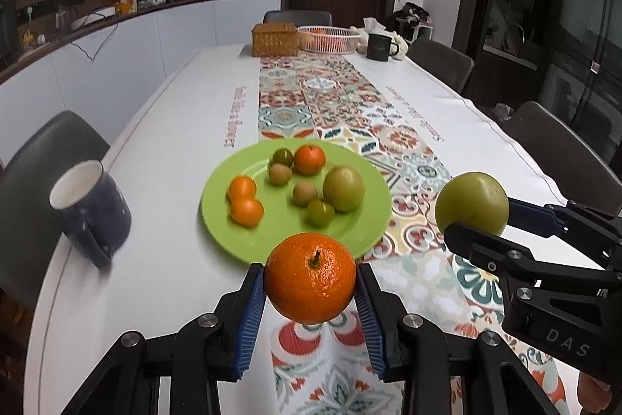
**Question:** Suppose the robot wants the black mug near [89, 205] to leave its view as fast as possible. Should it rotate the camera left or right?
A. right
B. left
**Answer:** A

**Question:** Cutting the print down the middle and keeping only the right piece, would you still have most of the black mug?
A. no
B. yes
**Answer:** A

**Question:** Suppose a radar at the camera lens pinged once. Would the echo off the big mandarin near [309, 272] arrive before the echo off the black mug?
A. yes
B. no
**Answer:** A

